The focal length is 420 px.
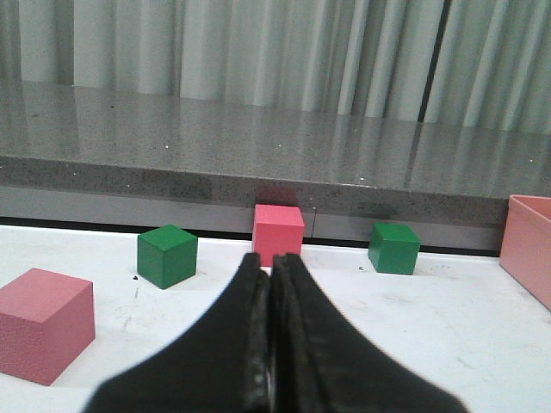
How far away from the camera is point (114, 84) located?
3.750ft

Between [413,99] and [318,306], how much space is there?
120.1cm

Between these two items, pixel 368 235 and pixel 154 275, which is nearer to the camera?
pixel 154 275

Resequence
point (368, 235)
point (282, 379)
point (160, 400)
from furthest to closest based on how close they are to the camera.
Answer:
1. point (368, 235)
2. point (282, 379)
3. point (160, 400)

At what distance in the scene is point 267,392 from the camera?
6.3 centimetres

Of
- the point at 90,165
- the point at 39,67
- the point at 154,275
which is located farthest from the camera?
the point at 39,67

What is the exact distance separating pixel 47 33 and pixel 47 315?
3.263 feet

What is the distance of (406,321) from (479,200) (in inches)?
9.26

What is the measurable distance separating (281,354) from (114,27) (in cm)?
117.7

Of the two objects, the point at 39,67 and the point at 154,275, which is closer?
the point at 154,275

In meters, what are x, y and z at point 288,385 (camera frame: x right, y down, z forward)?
(0.002, 0.037, 0.079)

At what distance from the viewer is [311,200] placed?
1.908ft

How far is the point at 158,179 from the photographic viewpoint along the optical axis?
1.834ft

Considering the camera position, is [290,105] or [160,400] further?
[290,105]

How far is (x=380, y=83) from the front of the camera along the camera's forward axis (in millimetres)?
1177

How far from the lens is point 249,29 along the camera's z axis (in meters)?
1.122

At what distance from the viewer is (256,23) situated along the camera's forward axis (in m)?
1.103

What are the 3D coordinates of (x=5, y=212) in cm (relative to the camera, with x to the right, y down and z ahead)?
(-36.2, 3.3, 57.0)

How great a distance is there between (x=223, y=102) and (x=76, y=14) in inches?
16.29

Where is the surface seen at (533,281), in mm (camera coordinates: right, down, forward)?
(321, 118, 532)

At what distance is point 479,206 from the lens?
0.598 meters

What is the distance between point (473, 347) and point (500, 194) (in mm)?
273

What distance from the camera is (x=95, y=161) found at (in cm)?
55.4
